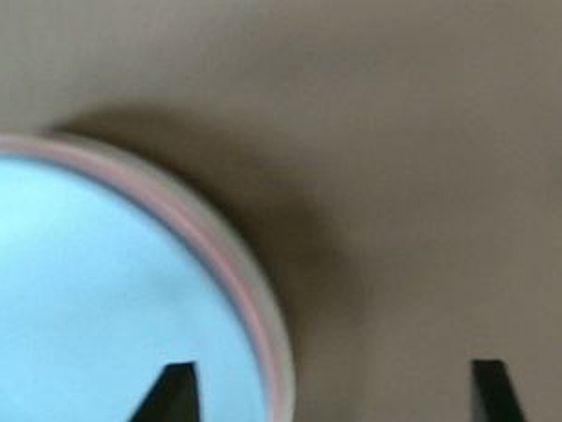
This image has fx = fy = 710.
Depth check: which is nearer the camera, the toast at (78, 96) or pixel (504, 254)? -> I can't see the toast here.
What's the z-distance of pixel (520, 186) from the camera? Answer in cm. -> 25.8 cm or so.
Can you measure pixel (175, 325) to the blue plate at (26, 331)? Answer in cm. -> Best guess: 7.3 cm.
